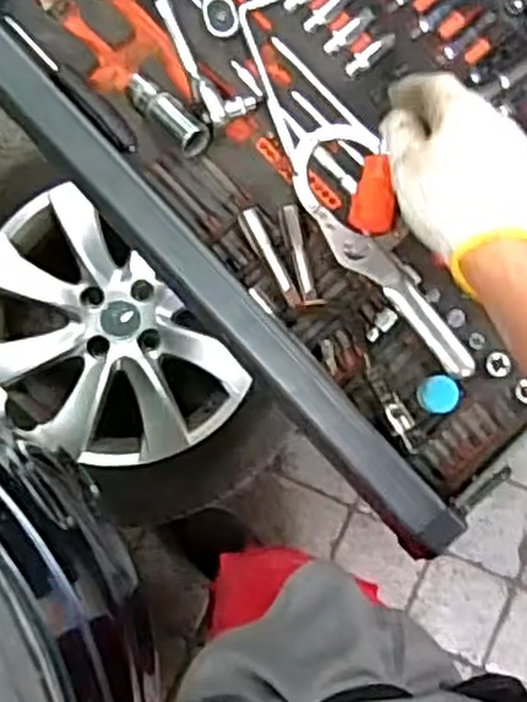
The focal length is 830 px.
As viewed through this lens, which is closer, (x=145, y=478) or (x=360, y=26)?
(x=360, y=26)

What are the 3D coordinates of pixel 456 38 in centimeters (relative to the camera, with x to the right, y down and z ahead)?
(16.0, -25.9, 67.8)

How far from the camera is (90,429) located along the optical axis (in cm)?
122.5

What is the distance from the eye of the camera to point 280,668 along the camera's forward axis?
0.507 meters

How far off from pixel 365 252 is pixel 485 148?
0.458 ft

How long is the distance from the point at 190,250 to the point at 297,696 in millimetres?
312

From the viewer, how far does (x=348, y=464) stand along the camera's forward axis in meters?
0.618

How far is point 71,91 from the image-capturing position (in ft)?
2.118

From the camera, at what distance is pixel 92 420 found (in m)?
1.232

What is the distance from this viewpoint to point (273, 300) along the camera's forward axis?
0.652 meters

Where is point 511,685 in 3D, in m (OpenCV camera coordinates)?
(0.151, 0.202, 0.512)

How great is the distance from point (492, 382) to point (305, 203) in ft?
0.661

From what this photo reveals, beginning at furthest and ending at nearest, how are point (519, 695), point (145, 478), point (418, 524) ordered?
1. point (145, 478)
2. point (418, 524)
3. point (519, 695)

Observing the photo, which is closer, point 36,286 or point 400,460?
point 400,460

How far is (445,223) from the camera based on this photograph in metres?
0.505

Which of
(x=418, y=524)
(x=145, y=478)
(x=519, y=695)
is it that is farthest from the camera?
(x=145, y=478)

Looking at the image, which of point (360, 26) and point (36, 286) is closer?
point (360, 26)

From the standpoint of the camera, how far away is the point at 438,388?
0.642 metres

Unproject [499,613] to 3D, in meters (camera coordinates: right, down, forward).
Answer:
(0.399, 0.441, 1.422)

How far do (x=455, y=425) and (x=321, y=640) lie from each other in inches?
8.54

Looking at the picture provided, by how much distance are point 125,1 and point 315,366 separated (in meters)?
0.343

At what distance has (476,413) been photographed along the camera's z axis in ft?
2.138

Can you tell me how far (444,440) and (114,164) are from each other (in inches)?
13.01
